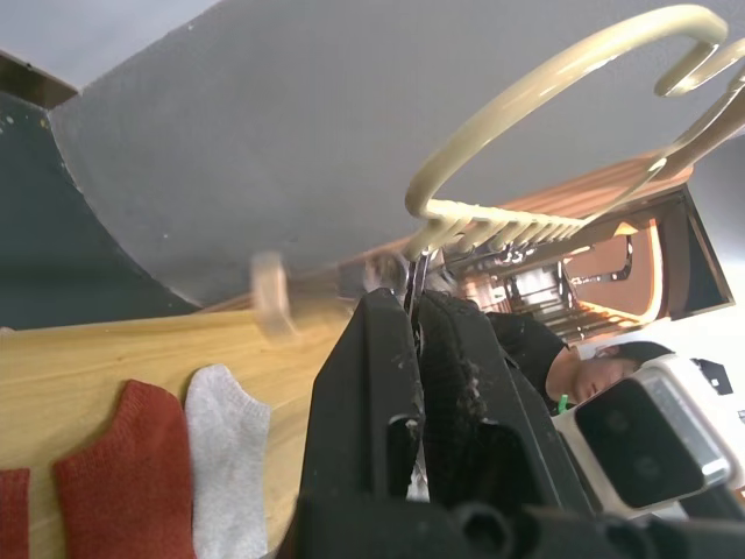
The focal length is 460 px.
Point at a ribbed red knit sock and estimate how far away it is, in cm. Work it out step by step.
Position in the image: (125, 488)
Endpoints: (55, 473), (189, 468)
Apparent size = sqrt((189 - 55)^2 + (473 - 468)^2) = 134 px
Real size: about 8.2 cm
Depth = focal length * real size / apparent size = 460 * 8.2 / 134 = 28.1 cm
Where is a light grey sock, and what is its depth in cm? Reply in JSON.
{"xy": [228, 422], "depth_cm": 35.9}
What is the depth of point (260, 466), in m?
0.367
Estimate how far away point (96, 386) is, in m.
0.282
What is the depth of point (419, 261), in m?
0.108
